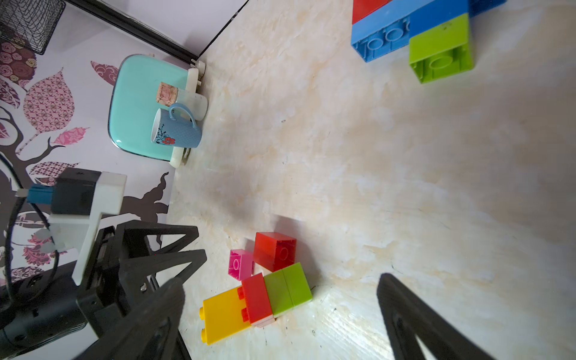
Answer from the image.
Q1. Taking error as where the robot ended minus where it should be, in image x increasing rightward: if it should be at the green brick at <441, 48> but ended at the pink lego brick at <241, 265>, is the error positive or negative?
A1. negative

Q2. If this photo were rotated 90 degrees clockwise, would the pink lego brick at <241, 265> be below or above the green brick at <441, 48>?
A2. above

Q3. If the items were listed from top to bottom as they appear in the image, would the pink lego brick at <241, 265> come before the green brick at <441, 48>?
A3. no

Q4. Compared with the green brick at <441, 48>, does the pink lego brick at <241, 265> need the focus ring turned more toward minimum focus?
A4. no

